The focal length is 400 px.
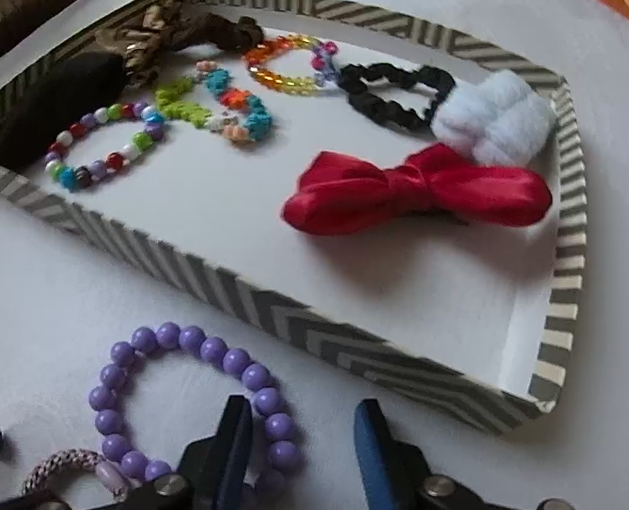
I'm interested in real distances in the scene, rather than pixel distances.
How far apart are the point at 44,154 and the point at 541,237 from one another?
10.70 inches

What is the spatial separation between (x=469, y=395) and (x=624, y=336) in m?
0.11

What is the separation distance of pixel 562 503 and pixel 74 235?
204 millimetres

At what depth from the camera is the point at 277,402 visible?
0.12 metres

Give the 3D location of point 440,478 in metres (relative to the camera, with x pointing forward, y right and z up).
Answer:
(0.076, 0.029, -0.049)

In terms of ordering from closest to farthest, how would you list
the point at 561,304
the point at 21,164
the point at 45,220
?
the point at 561,304 → the point at 45,220 → the point at 21,164

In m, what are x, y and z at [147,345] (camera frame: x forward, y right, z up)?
(0.130, -0.059, -0.031)

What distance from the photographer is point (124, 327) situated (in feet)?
0.46

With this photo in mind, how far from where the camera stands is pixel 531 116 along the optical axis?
17.4 cm

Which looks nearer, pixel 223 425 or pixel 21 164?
pixel 223 425

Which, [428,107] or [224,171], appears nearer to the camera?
[224,171]

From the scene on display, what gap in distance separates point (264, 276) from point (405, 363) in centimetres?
7.0

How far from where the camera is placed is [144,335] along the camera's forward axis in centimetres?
13.1

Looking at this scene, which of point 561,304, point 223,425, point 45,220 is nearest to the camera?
point 223,425

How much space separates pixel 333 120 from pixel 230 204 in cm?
7.9

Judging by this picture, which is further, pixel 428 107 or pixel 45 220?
pixel 428 107

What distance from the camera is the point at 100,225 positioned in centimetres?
13.0

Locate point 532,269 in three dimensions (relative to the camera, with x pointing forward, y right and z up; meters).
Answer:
(0.156, 0.095, -0.004)

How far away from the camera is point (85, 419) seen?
0.385ft

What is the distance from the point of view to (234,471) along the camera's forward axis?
0.09 m

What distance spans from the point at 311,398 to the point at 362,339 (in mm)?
37

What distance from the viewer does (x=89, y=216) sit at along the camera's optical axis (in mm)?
128

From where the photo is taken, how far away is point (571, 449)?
0.12 meters
